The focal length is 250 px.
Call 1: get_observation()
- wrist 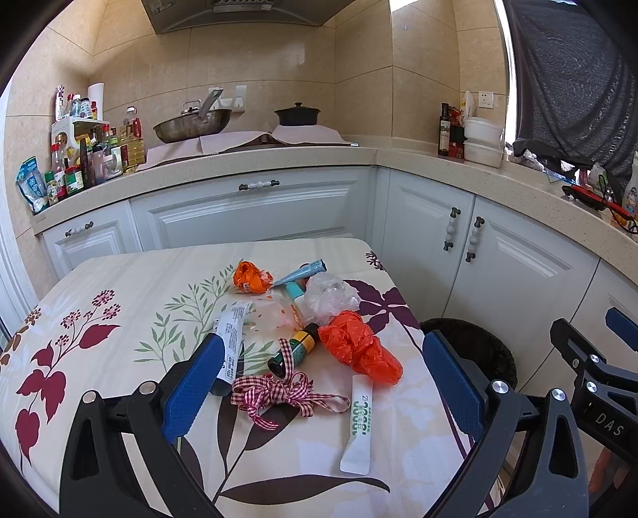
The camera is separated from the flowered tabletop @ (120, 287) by 33.9 cm.
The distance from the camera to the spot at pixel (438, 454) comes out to 14.1 cm.
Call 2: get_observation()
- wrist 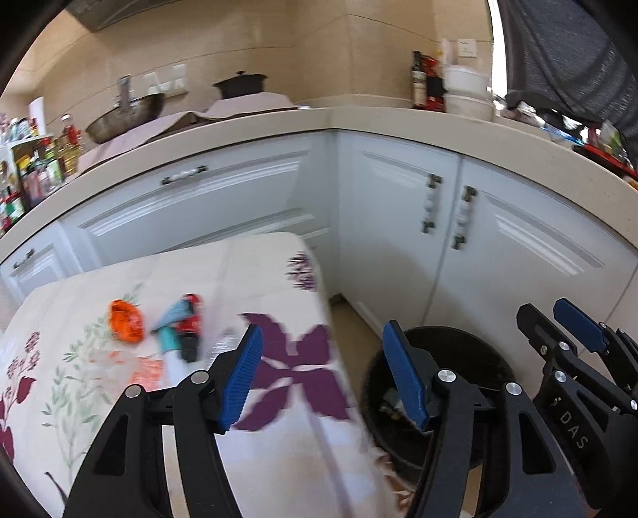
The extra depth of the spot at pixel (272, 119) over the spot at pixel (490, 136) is 26.2 cm.
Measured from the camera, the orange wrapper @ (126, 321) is 18.6 cm away.
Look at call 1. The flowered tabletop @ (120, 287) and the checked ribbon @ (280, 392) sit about 38.0 cm from each other.
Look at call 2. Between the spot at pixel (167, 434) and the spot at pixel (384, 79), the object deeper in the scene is the spot at pixel (384, 79).
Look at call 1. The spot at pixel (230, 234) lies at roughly 69.7 cm from the camera.
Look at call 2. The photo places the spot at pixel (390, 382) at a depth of 43.3 cm.
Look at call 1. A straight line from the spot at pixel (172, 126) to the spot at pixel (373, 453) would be 96.8 cm long.
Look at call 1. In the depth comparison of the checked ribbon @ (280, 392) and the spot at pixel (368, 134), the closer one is the checked ribbon @ (280, 392).
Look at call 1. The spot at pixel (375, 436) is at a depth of 16.4 cm.
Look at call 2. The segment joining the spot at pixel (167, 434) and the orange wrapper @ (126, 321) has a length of 12.4 cm.
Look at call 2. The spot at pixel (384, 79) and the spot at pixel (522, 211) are 67.6 cm apart.
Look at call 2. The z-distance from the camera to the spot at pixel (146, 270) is 30.5 cm.
